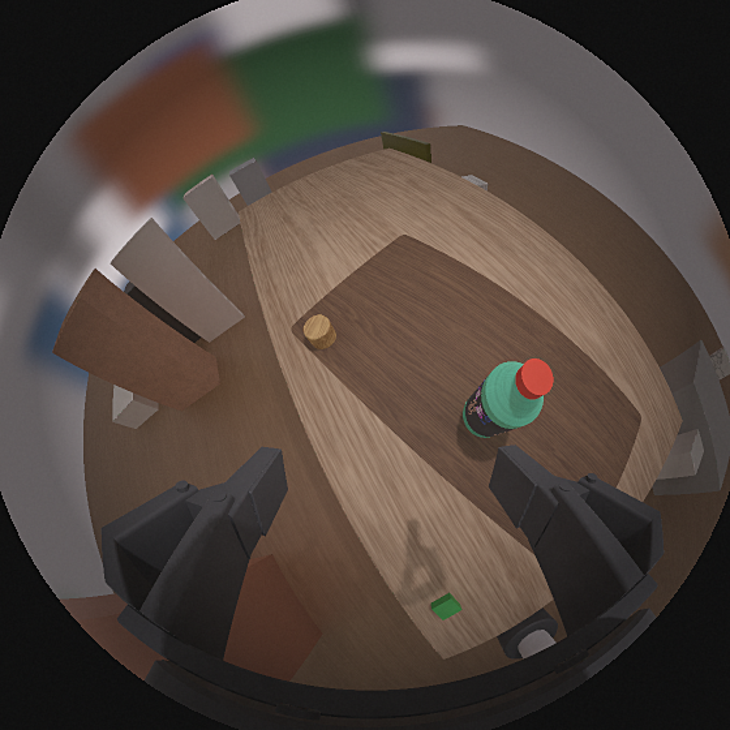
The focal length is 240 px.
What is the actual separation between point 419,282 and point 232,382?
4.806ft

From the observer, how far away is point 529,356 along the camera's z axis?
0.301 metres

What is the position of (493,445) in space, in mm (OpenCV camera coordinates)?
(167, 104, 269)

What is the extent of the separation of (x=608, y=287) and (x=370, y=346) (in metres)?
2.260

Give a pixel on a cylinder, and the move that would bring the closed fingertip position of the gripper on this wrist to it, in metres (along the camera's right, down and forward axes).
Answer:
(320, 331), offset (-0.076, -0.093, 0.249)

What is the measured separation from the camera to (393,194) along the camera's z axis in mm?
516

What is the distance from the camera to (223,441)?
1.293m

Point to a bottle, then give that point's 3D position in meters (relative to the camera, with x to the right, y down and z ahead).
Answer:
(507, 398), at (0.119, 0.028, 0.175)

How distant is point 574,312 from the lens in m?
0.310

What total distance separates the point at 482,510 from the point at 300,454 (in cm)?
110.6

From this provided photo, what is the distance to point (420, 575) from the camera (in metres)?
0.219

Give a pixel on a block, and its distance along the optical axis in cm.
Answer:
(446, 606), 18.0 cm

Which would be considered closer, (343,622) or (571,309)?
(571,309)

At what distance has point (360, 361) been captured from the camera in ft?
1.144

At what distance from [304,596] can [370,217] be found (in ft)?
5.561

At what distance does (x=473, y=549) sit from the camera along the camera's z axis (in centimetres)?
22.1

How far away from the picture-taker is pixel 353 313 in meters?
0.384

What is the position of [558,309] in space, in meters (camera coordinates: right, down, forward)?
(0.341, -0.097, 0.319)

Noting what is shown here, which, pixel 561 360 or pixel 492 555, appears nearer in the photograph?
pixel 492 555

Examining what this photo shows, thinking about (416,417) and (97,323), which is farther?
(97,323)
